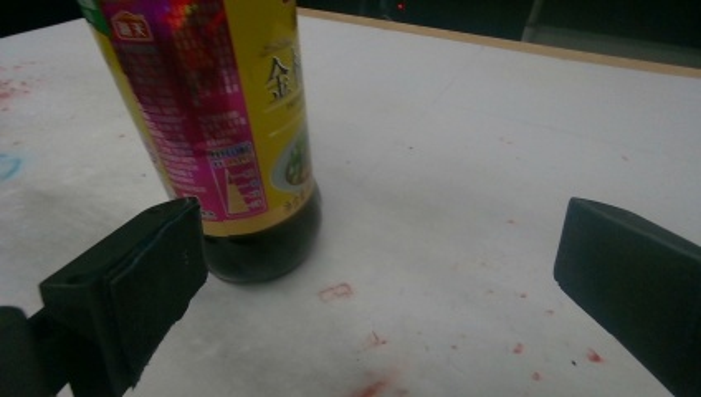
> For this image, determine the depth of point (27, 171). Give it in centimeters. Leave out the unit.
22.4
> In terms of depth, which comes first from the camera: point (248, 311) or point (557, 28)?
point (248, 311)
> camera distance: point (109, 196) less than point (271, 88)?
no
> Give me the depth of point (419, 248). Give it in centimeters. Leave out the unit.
17.5
